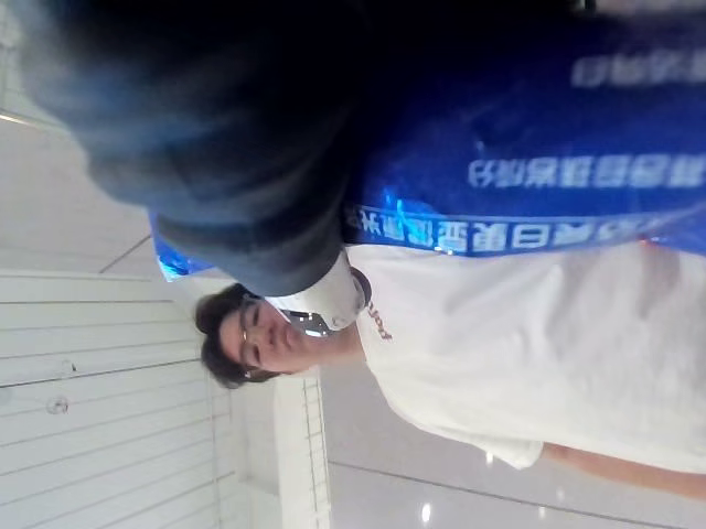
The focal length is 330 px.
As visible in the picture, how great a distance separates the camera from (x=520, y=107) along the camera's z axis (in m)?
0.086

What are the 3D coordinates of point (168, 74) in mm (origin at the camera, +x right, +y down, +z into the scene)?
(-27, -31, 51)

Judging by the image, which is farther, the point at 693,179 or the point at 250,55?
the point at 693,179

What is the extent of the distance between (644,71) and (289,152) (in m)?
0.086

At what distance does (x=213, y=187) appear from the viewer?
0.063 m

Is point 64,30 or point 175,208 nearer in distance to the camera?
point 64,30

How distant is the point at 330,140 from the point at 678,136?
0.271ft

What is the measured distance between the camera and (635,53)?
77mm

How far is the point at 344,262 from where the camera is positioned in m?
0.104

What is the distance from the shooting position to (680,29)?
0.221 ft

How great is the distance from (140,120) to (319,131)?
1.23 inches

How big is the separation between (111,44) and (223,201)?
1.09 inches

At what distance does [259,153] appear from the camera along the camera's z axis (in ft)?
0.201

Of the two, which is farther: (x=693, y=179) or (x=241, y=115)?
(x=693, y=179)

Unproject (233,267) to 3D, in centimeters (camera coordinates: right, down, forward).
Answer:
(-2.8, -0.2, 8.4)

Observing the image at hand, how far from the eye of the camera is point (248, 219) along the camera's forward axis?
0.235 feet

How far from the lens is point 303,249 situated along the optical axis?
0.086m

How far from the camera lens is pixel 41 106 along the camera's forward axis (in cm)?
6.1

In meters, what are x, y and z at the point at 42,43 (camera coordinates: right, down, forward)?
(-0.046, -0.036, 0.050)

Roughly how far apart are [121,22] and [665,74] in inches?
4.29

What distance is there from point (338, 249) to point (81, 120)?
0.207ft
